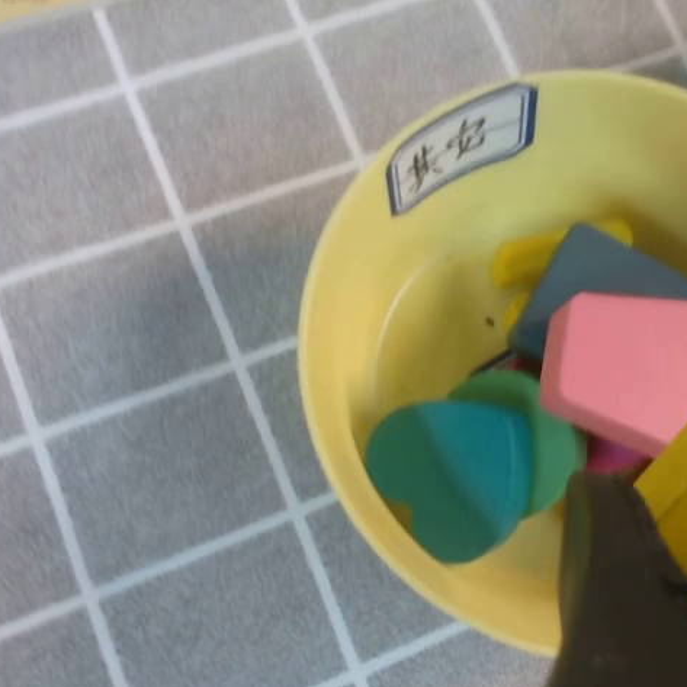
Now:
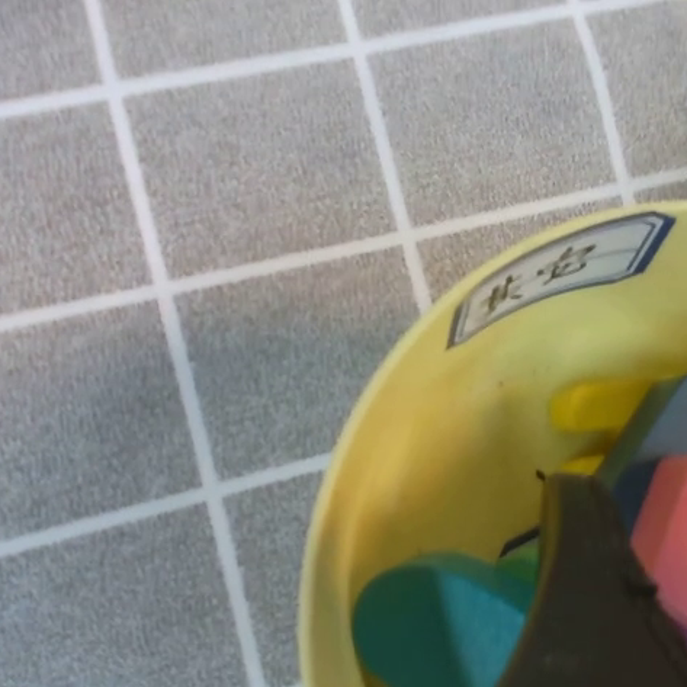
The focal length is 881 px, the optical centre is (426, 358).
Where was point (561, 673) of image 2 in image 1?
on the gripper
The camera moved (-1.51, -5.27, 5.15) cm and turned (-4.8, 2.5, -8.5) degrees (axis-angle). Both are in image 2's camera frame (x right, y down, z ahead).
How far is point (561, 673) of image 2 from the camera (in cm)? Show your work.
In image 1: it moves with the camera, so can't triangulate
Depth by eye ≈ 6.7 cm
